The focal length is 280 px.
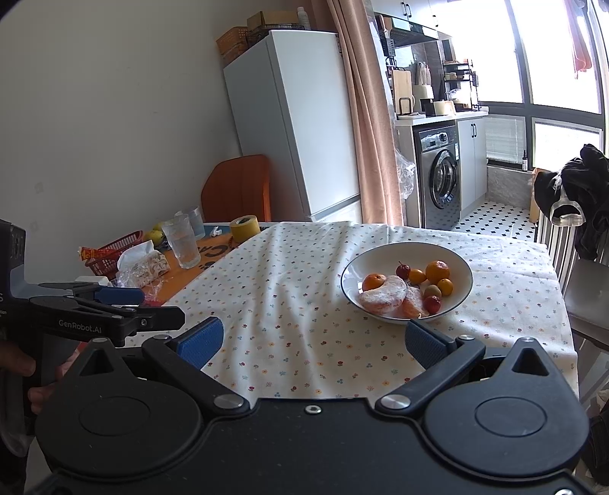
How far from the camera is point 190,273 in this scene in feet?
2.142

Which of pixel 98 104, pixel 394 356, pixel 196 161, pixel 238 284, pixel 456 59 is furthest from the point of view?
pixel 456 59

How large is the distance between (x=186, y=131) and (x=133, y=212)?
1.673 ft

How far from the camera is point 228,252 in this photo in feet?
2.367

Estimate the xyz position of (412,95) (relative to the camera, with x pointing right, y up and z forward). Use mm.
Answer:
(660, 1041, 1602)

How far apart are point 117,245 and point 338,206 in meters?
0.979

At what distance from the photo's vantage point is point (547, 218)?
0.891 metres

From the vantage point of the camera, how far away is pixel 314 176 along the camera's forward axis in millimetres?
1228

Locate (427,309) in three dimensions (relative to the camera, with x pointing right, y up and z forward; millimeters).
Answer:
(160, -81, 368)

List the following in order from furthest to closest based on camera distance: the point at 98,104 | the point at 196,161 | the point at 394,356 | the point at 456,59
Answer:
the point at 456,59
the point at 196,161
the point at 98,104
the point at 394,356

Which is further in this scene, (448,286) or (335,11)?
(335,11)

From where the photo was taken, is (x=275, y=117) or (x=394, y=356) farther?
(x=275, y=117)

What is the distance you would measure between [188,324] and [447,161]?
199.1cm

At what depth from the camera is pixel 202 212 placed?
58.59 inches

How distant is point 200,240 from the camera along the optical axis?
2.771 feet

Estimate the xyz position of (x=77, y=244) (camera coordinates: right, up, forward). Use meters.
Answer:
(-1.168, 0.036, 1.045)

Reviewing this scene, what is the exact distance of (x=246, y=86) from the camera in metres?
1.200

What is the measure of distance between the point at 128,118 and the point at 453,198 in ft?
7.279

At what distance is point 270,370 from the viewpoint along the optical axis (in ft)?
1.148

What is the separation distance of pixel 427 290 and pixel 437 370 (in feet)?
1.162

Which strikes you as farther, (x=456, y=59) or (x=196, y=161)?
(x=456, y=59)

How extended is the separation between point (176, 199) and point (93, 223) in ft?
1.582

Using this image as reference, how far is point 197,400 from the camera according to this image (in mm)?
56
